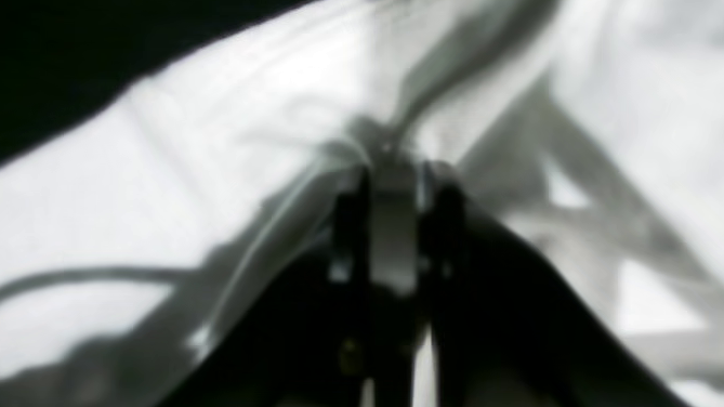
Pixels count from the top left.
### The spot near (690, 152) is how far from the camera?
109 millimeters

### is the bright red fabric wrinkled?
the fabric is white, not red, and it's wrinkled

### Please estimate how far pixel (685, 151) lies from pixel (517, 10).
42 millimeters

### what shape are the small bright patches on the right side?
roughly triangular

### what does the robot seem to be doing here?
it seems to be handling some cloth, maybe to fold or move it.

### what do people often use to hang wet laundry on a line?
clothespins

